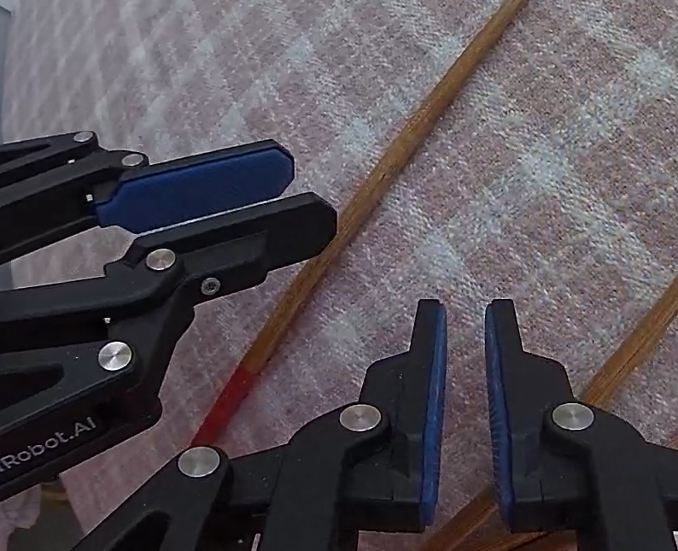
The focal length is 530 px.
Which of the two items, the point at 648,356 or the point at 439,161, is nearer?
the point at 648,356

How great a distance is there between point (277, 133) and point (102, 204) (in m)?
0.073

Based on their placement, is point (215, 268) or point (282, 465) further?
point (215, 268)

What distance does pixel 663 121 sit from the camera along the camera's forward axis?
0.110 metres

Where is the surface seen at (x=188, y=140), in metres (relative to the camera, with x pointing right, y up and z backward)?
(-0.067, 0.055, -0.216)

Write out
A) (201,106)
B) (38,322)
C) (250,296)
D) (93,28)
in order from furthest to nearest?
(93,28) > (201,106) > (250,296) > (38,322)

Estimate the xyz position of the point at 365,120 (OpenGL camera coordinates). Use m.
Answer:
(0.008, 0.049, -0.163)

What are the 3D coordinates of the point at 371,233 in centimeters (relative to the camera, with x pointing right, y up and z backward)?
(1.0, 1.3, -15.8)

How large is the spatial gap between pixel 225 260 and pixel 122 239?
0.141 meters

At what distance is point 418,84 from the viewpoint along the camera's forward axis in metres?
0.153

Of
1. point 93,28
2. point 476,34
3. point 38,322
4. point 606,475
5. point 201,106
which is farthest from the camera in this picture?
point 93,28

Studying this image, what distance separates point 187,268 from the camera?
4.68 inches

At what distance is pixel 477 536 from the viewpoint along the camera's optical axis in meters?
0.132

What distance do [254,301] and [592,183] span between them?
11.8 centimetres

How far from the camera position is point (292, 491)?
0.232 ft

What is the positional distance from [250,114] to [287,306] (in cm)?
7.6

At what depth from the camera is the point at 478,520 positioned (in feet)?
0.434

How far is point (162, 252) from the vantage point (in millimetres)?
116

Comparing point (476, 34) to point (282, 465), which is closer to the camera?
point (282, 465)

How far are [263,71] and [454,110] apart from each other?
87 mm

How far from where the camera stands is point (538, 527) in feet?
0.228

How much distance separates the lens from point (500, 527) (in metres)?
0.128
